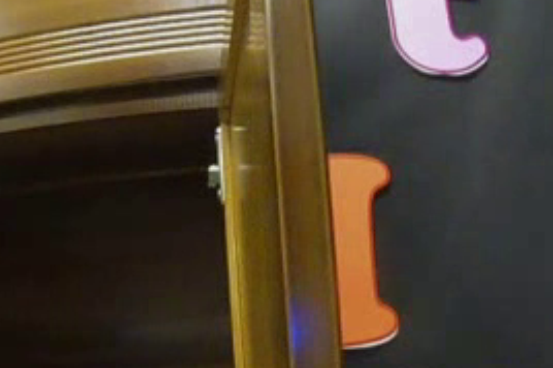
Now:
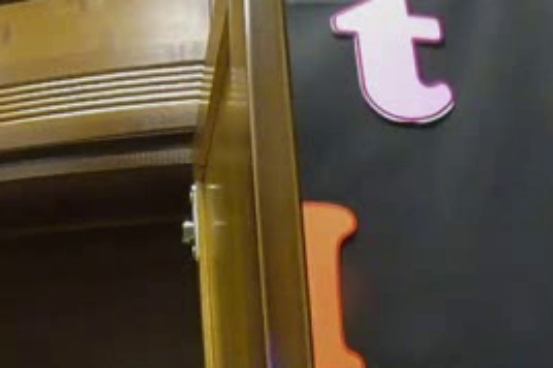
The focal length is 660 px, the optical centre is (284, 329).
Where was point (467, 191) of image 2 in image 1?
[501, 145]
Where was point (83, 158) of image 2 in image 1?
[106, 104]
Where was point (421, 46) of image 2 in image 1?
[454, 0]
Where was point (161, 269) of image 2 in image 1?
[188, 221]
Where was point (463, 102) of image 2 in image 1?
[497, 56]
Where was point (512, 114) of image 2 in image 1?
[547, 70]
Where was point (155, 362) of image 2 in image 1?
[181, 315]
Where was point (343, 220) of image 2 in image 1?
[375, 172]
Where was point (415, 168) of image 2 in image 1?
[449, 121]
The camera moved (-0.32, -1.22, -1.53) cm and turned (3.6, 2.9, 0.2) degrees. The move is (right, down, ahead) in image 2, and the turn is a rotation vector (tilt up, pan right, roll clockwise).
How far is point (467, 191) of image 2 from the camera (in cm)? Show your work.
Same point in image 1: (501, 145)
Lens distortion: too large to triangulate
Depth ≈ 102.2 cm
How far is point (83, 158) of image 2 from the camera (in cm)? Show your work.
Same point in image 1: (106, 104)
Lens distortion: too large to triangulate
Depth ≈ 46.2 cm
